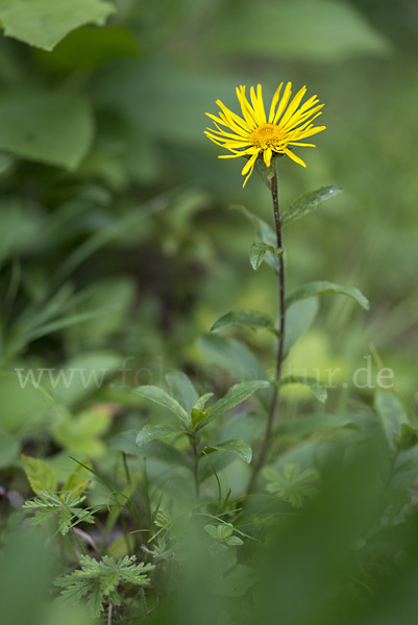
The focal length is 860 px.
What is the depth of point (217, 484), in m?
0.548
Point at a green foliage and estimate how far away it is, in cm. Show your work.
Position in the image: (102, 580)
Edge pixels: (62, 592), (153, 567)
Size in pixels = sqrt((153 - 62)**2 + (592 - 567)**2) = 94 px
Real size ~ 4.7 cm
Depth = focal length * real size / size in pixels = 860 * 4.7 / 94 = 43.0 cm
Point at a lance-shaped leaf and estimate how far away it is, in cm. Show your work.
Position in the image: (324, 290)
Edge pixels: (293, 292), (367, 299)
Size in pixels = sqrt((367 - 293)**2 + (299 - 292)**2) = 74 px
Real size ~ 4.1 cm
Depth = focal length * real size / size in pixels = 860 * 4.1 / 74 = 47.6 cm
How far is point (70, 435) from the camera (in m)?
0.575
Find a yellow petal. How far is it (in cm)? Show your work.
Position in the image: (274, 102)
Edge pixels: (269, 123), (280, 82)
Size in pixels = sqrt((280 - 269)**2 + (123 - 82)**2) = 42 px
Real size ~ 2.2 cm
Depth = focal length * real size / size in pixels = 860 * 2.2 / 42 = 45.0 cm
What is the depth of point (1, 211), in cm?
70.9
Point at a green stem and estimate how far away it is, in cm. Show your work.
Position in the image: (283, 324)
Edge pixels: (251, 490), (273, 165)
Size in pixels = sqrt((273 - 251)**2 + (490 - 165)**2) = 326 px
Real size ~ 20.1 cm
Depth = focal length * real size / size in pixels = 860 * 20.1 / 326 = 53.0 cm
